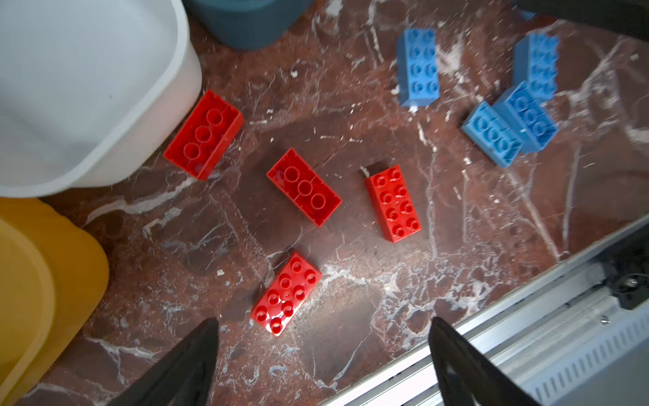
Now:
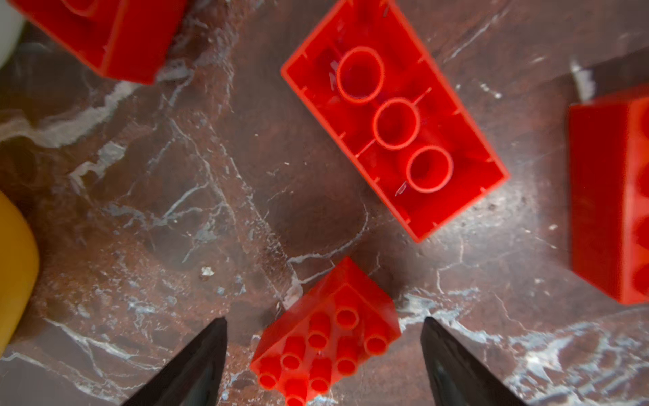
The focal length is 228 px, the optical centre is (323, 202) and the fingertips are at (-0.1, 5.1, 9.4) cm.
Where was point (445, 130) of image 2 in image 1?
[320, 188]
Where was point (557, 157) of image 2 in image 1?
[366, 196]
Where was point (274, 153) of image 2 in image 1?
[258, 205]
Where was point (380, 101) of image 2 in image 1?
[299, 181]
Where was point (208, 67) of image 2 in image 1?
[229, 173]
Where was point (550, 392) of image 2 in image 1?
[400, 306]
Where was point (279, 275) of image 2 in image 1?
[261, 266]
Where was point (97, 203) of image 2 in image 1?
[157, 241]
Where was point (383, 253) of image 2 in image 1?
[311, 245]
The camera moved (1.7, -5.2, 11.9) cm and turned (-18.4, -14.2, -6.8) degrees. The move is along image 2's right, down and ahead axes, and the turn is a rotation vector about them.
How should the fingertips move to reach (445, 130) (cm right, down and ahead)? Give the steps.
Same point in image 1: (320, 188)
Lens distortion: small
With the camera's turn undone = (320, 188) rotated by (18.4, 14.2, 6.8) degrees = (387, 112)
Disparity in x = 387 − 445 = -58 px
Pixels from centre = 387 − 323 = 64 px
Depth = (focal length × move right − pixels from centre × move ahead) / disparity = (228 × 1.7 − 64 × 11.9) / (-58) = (387.6 − 761.6) / (-58) = -374 / (-58) = 6.4 cm
Right of the camera = (x − centre x) × depth / focal length = (445 − 323) × 6.4 / 228 = 3.4 cm
Down from the camera = (y − centre y) × depth / focal length = (130 − 202) × 6.4 / 228 = -2.0 cm
Offset = (right, down, depth) − fingertips = (3.4, -2.0, 6.4) − (-0.1, 5.1, 9.4) = (3.5, -7.1, -3.0) cm
Between the fingers? no
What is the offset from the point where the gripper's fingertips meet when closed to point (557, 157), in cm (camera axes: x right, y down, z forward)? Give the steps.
Same point in image 1: (366, 196)
Lens distortion: small
With the camera's turn undone = (366, 196) rotated by (18.4, 14.2, 6.8) degrees = (439, 125)
Disparity in x = 439 − 557 = -118 px
Pixels from centre = 439 − 323 = 116 px
Depth = (focal length × move right − pixels from centre × move ahead) / disparity = (228 × 1.7 − 116 × 11.9) / (-118) = (387.6 − 1380.4) / (-118) = -992.8 / (-118) = 8.4 cm
Right of the camera = (x − centre x) × depth / focal length = (557 − 323) × 8.4 / 228 = 8.6 cm
Down from the camera = (y − centre y) × depth / focal length = (157 − 202) × 8.4 / 228 = -1.7 cm
Offset = (right, down, depth) − fingertips = (8.6, -1.7, 8.4) − (-0.1, 5.1, 9.4) = (8.7, -6.8, -1.0) cm
Between the fingers? no
